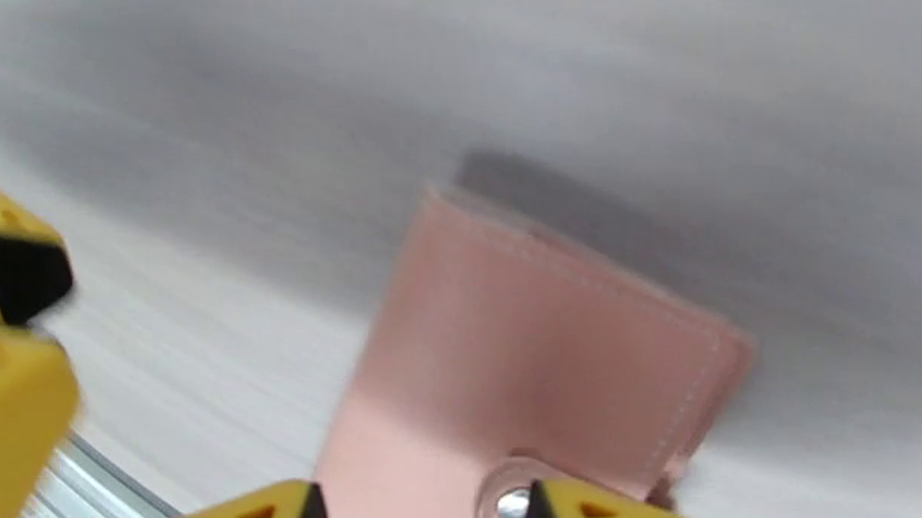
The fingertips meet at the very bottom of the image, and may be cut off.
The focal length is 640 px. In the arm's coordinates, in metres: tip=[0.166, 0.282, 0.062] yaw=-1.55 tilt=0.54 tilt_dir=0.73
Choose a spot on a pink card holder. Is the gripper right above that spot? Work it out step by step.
Pink card holder: pixel (521, 358)
Spot straight below the gripper: (526, 405)
Error right in the picture ~ -0.001 m
Error up in the picture ~ 0.011 m
Picture right, in the arm's axes = (cos(yaw), sin(yaw)) = (cos(-1.55), sin(-1.55)) = (0.021, -1.000)
Picture up, in the arm's axes = (-sin(yaw), cos(yaw)) = (1.000, 0.021)
Move = error right * picture right + error up * picture up = -0.001 * (0.021, -1.000) + 0.011 * (1.000, 0.021) = (0.011, 0.001) m
New position = tip + move = (0.166, 0.282) + (0.011, 0.001) = (0.177, 0.283) m
Length of the move = sqrt(0.011**2 + 0.001**2) = 0.011 m
Lined up (within 0.02 m)? 0.011 < 0.02, so yes
